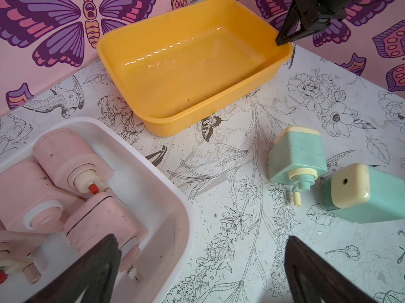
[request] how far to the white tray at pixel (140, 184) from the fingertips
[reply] 20.6 cm
